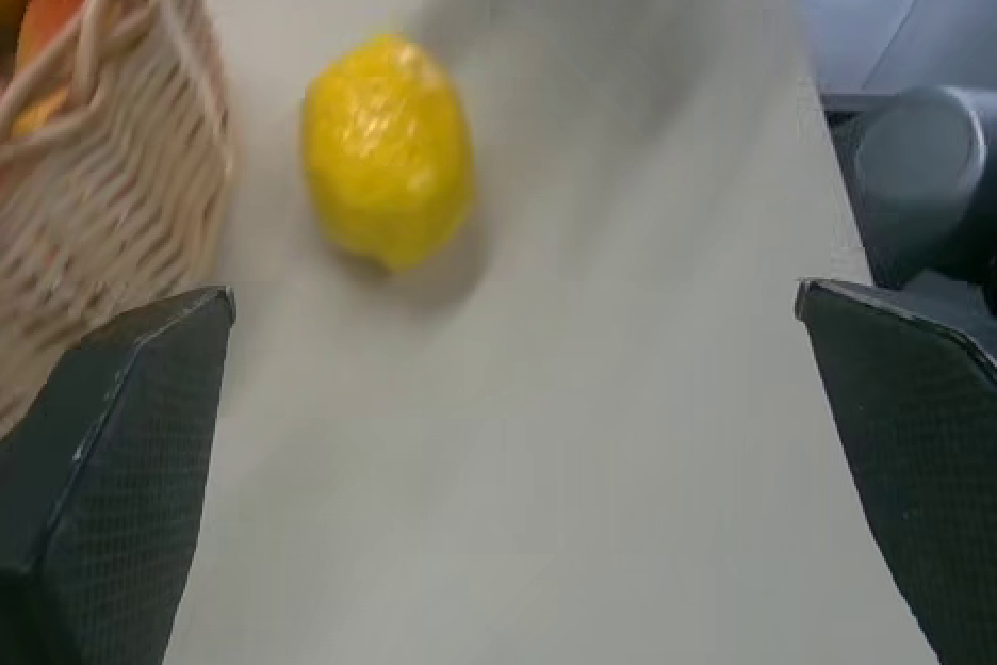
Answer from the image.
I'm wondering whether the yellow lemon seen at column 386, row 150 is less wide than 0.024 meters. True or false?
false

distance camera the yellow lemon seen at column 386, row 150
0.238 meters

